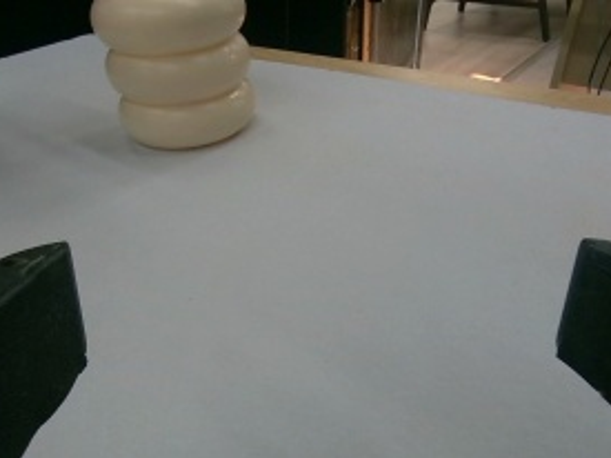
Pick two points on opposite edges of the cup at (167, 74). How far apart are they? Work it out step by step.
Physical size ≈ 9.5 cm
Edges: (107, 74), (247, 74)
Size in pixels = 247 - 107 = 140 px
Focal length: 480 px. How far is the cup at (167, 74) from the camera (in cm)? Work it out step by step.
Distance = focal length · physical size / size in pixels = 480 · 9.5 / 140 = 32.6 cm
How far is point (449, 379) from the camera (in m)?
0.175
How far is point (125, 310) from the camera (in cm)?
21.7
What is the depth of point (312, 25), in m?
1.477
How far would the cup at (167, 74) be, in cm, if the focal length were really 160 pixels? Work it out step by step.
Distance = focal length · physical size / size in pixels = 160 · 9.5 / 140 = 10.9 cm
